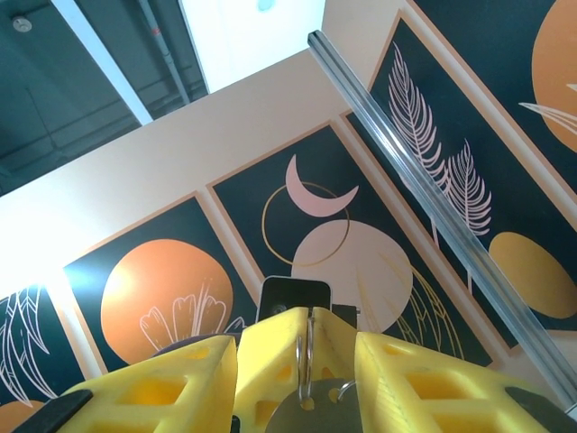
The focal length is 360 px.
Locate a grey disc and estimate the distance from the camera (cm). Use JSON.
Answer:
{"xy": [308, 413], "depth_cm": 10.0}

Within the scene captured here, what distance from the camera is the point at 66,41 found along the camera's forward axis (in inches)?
92.38

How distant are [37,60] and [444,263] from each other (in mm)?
2820

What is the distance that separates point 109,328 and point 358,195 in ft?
1.917

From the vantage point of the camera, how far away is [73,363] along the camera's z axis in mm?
683

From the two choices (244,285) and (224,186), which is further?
(224,186)

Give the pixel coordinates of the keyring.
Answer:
[306,360]

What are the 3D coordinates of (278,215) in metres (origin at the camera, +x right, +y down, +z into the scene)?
(-0.022, -0.011, 0.773)

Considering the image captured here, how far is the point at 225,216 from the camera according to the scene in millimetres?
768

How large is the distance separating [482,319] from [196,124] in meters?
0.747

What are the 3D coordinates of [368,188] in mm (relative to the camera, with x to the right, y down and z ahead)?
(179, -72, 795)

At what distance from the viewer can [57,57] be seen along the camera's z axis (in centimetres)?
240.2

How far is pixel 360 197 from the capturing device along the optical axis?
79.0 cm

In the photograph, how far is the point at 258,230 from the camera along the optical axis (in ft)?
2.505

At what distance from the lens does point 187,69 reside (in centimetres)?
266.0

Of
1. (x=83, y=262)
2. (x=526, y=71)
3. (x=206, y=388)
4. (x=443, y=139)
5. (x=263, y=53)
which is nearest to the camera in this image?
(x=206, y=388)

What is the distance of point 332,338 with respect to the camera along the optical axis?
10.8 centimetres

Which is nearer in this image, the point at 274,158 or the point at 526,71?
the point at 526,71

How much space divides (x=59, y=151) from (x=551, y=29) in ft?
10.621
